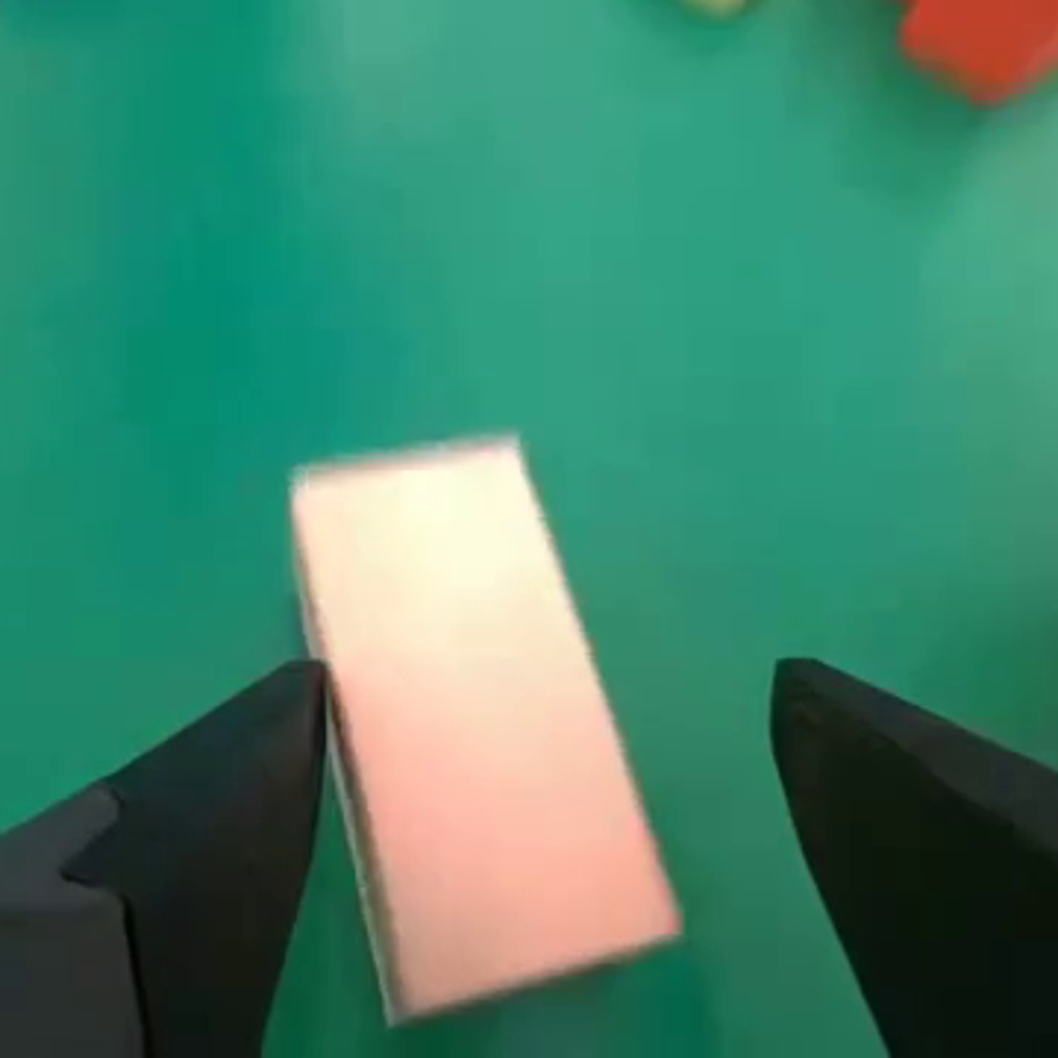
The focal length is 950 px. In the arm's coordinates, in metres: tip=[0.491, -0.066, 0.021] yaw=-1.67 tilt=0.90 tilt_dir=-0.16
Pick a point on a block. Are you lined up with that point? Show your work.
Block: at (480, 706)
Spot straight below the gripper: (543, 697)
Offset right in the picture: about -0.008 m
Offset up in the picture: about -0.006 m
Picture right, in the arm's axes = (cos(yaw), sin(yaw)) = (cos(-1.67), sin(-1.67)) = (-0.099, -0.995)
Picture up, in the arm's axes = (-sin(yaw), cos(yaw)) = (0.995, -0.099)
Move = offset right * picture right + offset up * picture up = -0.008 * (-0.099, -0.995) + (-0.006) * (0.995, -0.099) = (-0.005, 0.009) m
Target = tip + move = (0.491, -0.066) + (-0.005, 0.009) = (0.486, -0.057) m
Distance to move = sqrt((-0.005)^2 + 0.009^2) = 0.010 m
Lined up (within 0.02 m)? 0.010 < 0.02, so yes
